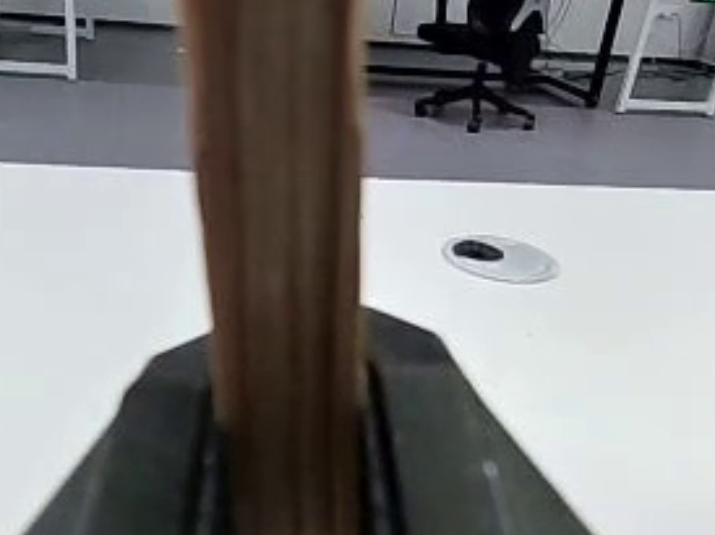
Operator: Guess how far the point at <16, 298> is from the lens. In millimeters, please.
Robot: Looks like 316 millimeters.
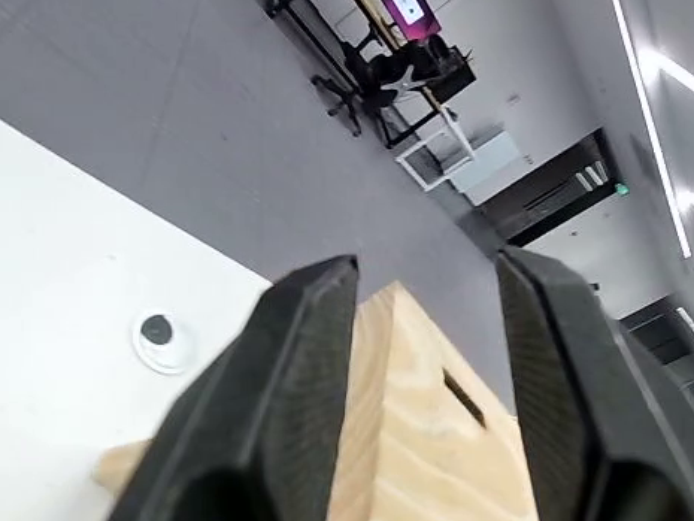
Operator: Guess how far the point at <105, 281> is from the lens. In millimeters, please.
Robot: Looks like 408 millimeters.
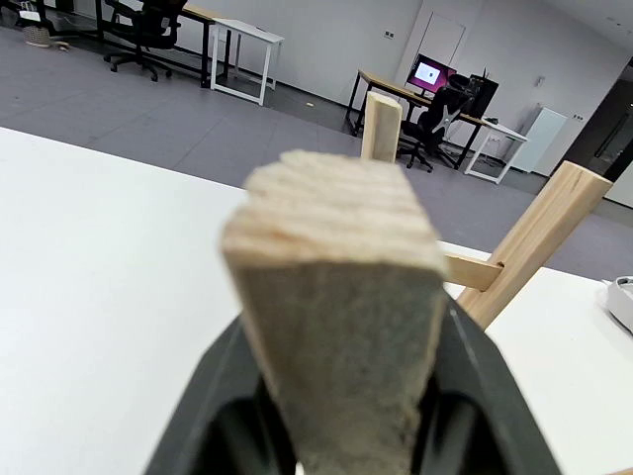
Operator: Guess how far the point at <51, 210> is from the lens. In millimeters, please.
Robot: Looks like 336 millimeters.
